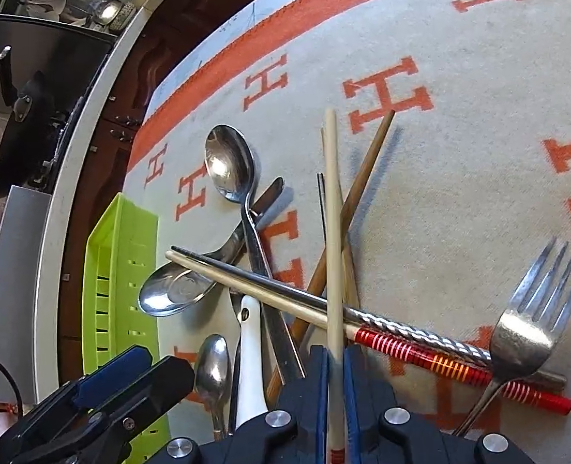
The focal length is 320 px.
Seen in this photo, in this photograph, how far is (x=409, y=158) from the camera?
0.138 m

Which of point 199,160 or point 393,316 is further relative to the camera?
point 199,160

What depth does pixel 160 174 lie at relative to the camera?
0.328 meters

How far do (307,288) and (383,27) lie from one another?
176 millimetres

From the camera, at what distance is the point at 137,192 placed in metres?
0.368

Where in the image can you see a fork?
(531, 327)

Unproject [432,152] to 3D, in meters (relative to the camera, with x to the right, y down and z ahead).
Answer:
(0.065, -0.038, 0.131)

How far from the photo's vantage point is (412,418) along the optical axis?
67 mm

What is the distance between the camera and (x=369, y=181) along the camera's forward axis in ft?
0.489

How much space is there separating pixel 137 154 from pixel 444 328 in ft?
1.431

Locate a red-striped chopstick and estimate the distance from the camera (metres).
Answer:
(448, 362), 0.094 metres

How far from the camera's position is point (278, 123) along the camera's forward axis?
21.0 cm

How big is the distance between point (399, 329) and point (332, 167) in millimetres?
77

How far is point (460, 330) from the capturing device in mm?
103

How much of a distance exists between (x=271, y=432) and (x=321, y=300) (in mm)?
71

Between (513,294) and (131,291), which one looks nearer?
(513,294)

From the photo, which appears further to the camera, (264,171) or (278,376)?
(264,171)

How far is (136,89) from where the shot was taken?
61.9cm

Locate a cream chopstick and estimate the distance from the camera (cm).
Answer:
[331,213], 13.7 cm

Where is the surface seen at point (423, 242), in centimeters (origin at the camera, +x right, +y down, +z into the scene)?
(5.7, 0.4, 12.3)
